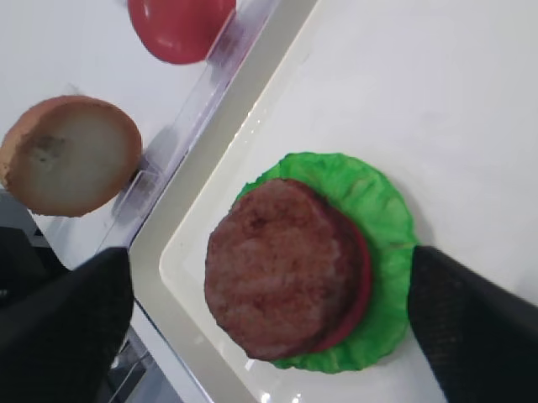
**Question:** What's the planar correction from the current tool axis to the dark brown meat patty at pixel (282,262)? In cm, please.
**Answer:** 0.6 centimeters to the right, then 3.7 centimeters down.

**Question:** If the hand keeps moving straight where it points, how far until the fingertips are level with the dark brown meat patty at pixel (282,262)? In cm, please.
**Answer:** Approx. 6.6 centimeters.

